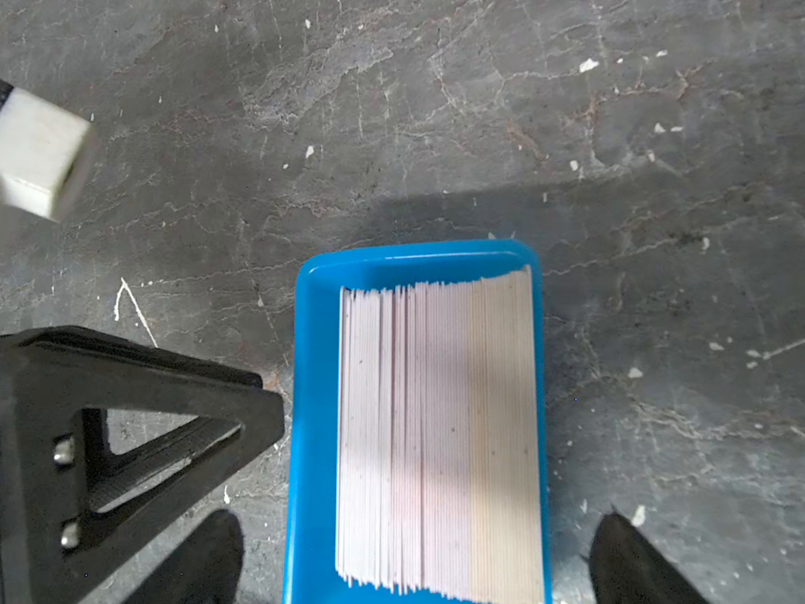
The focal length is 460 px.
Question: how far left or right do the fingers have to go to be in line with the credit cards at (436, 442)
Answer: right by 0.003 meters

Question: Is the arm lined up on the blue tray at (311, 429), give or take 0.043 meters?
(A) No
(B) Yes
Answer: A

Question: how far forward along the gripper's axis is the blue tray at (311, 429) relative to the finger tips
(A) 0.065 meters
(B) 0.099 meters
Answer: A

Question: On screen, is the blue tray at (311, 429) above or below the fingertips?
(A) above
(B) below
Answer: A

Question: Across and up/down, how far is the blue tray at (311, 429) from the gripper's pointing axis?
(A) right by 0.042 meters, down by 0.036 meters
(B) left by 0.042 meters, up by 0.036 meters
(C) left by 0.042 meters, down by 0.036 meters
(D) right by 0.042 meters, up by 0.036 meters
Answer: C

